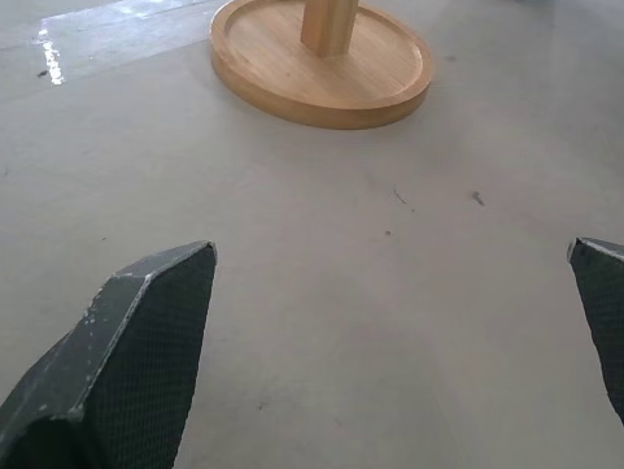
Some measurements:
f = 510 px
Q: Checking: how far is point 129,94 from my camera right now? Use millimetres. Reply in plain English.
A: Measured from the camera, point 129,94 is 230 millimetres away.
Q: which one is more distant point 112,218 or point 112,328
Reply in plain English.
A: Of point 112,218 and point 112,328, the camera is farther from point 112,218.
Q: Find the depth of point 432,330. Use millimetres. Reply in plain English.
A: The image puts point 432,330 at a depth of 165 millimetres.
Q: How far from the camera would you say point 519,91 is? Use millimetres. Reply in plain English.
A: Relative to the camera, point 519,91 sits at a depth of 295 millimetres.
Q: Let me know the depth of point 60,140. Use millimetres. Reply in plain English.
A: Seen from the camera, point 60,140 lies at a depth of 202 millimetres.
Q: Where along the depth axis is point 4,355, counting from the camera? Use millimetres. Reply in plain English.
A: The camera depth at point 4,355 is 140 millimetres.
